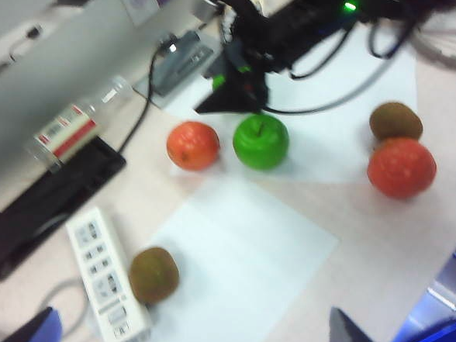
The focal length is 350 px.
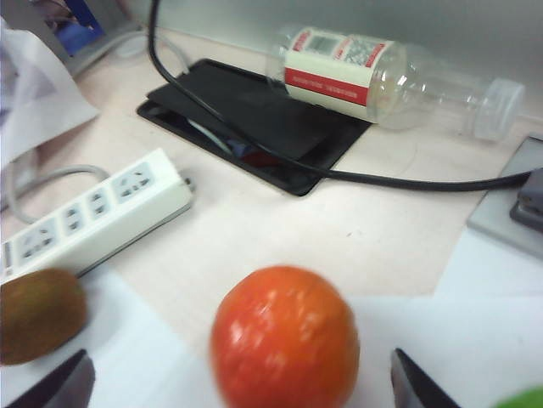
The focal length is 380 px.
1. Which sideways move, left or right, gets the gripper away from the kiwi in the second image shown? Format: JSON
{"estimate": "right"}
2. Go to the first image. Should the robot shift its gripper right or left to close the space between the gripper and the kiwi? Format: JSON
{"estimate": "left"}
